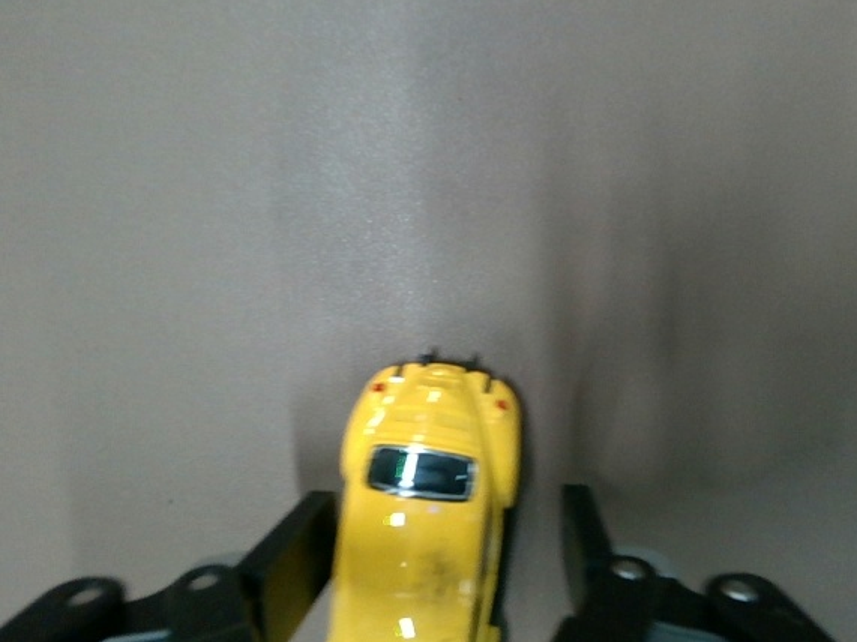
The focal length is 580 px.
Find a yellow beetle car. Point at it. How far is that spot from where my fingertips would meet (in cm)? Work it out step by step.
Where the fingertips would meet: at (448, 511), depth ≈ 16.4 cm
Yellow beetle car: at (431, 438), depth ≈ 13.5 cm
Ahead = object depth − fingertip depth = 13.5 − 16.4 = -2.9 cm
Right of the fingertips ≈ -0.2 cm
Down from the fingertips ≈ -2.8 cm
Total distance = √(ahead² + right² + down²) = √((-2.9)² + (-0.2)² + (-2.8)²) = 4.0 cm
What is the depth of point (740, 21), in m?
0.15
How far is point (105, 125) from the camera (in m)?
0.16
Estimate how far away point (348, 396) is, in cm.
16.7
